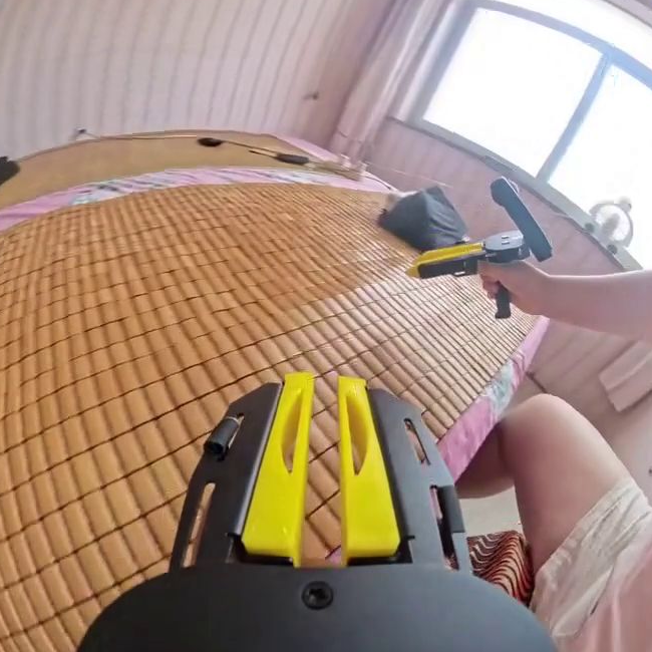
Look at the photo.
Along the camera's viewing axis, point x=472, y=167 is 1402 mm out.
Measured from the camera, point x=131, y=234 is 427 mm away.
Looking through the camera, point x=568, y=240 is about 1124 mm away.
Looking through the camera, point x=147, y=536 is about 148 mm away.
